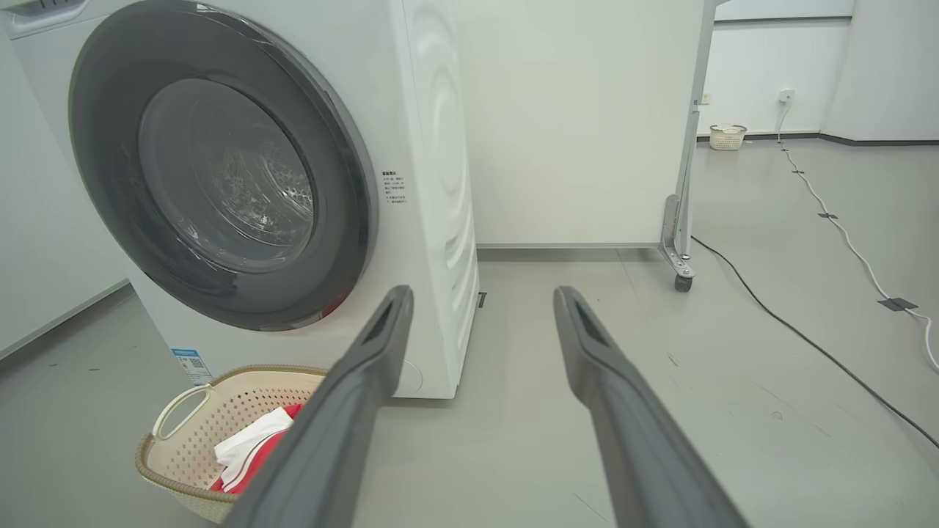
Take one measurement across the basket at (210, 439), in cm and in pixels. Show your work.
True size ≈ 23.9 cm
Edge pixels: (172, 493), (264, 365)
Size in the image = √((264 - 172)² + (493 - 365)²) = 158 px
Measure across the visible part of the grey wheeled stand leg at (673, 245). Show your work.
True size ≈ 27.3 cm
Edge pixels: (665, 203), (682, 291)
Size in the image = √((682 - 665)² + (291 - 203)²) = 90 px
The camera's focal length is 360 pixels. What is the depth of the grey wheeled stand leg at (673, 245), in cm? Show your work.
Depth = focal length · true size / size in the image = 360 · 27.3 / 90 = 109.2 cm
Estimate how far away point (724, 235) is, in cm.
132.5
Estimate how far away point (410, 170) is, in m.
0.50
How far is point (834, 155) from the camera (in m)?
2.13
